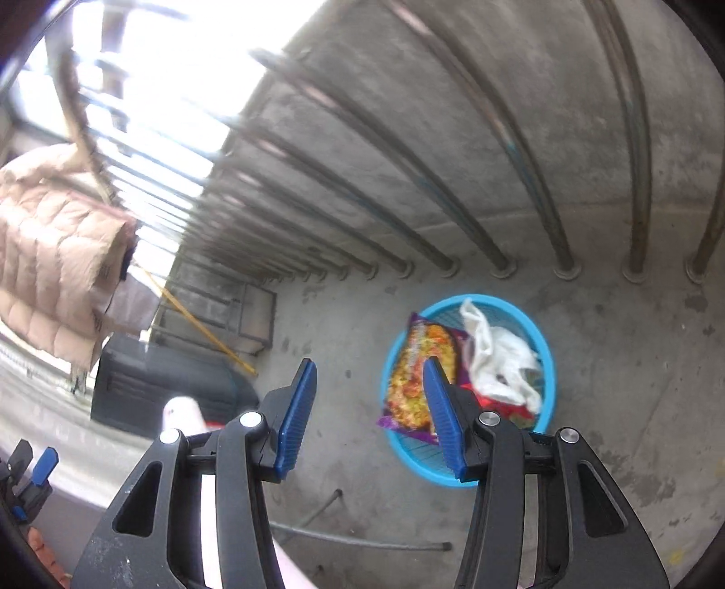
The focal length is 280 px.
camera-to-spot at (447, 325) minus camera-to-spot at (502, 113)? Roughly is fine. Reply in plain English.
Answer:
Approximately 5 inches.
camera-to-spot at (384, 329) minus camera-to-spot at (525, 103)? Roughly is fine. Reply in plain English.
Answer:
Approximately 18 inches.
camera-to-spot at (152, 402) minus camera-to-spot at (472, 120)? Roughly is fine. Reply in plain English.
Answer:
Approximately 19 inches.
Depth reading at the spot at (560, 102)? Roughly is fine. Reply in plain English.
Answer:
10 inches or so.
how far is the spot at (384, 329) from the spot at (502, 113) in real life
Roughly is fine. Reply in plain English.
Answer:
Best guess: 23 inches.
